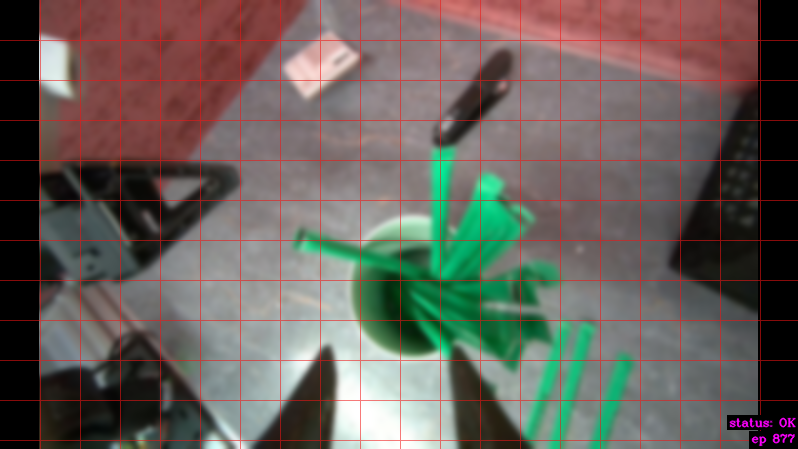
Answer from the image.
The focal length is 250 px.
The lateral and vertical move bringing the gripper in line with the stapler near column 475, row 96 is 0.11 metres to the right and 0.07 metres up.
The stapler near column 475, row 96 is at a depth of 0.36 metres.
